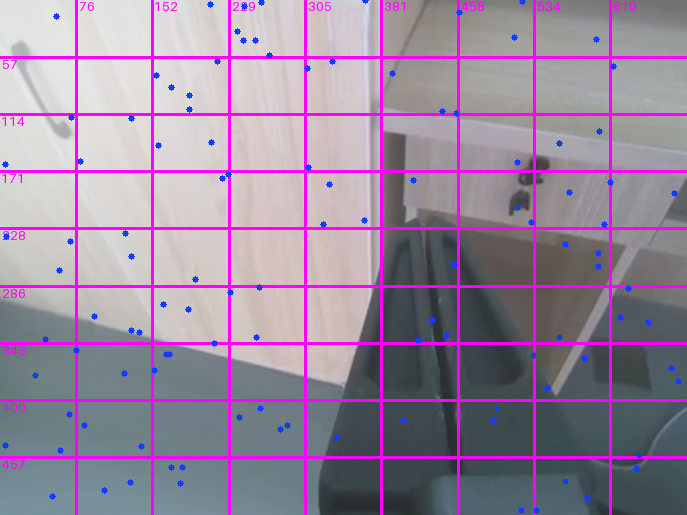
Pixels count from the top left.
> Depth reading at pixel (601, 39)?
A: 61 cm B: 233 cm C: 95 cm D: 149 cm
A
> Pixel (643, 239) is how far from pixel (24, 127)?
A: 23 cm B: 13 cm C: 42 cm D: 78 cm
D
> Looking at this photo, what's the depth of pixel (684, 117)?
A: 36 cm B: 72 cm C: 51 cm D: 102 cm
C
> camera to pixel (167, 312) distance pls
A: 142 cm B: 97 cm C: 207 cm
B
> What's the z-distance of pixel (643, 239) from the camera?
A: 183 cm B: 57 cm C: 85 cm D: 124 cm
B
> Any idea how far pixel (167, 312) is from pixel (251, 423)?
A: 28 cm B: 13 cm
A
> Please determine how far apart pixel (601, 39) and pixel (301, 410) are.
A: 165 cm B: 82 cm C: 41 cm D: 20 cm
B
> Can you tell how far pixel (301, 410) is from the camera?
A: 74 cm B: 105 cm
B
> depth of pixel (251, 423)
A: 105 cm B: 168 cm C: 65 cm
A
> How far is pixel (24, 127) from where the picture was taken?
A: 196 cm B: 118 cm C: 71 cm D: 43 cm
C
